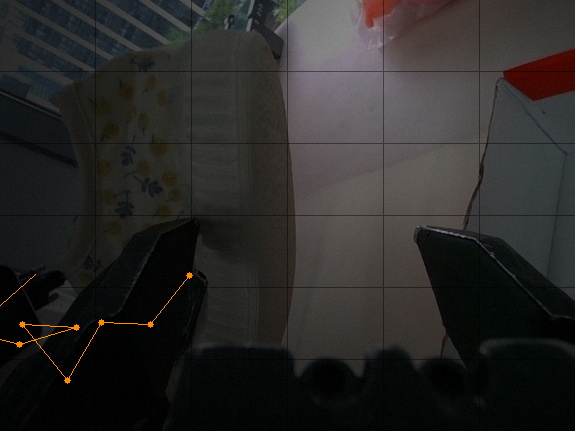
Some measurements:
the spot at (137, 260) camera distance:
68 millimeters
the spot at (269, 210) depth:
110 millimeters
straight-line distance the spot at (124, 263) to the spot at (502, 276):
73 millimeters
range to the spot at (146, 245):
73 millimeters
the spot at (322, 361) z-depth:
53 millimeters
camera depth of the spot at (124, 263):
68 millimeters
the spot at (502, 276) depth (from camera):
68 millimeters
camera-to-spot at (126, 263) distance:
68 millimeters
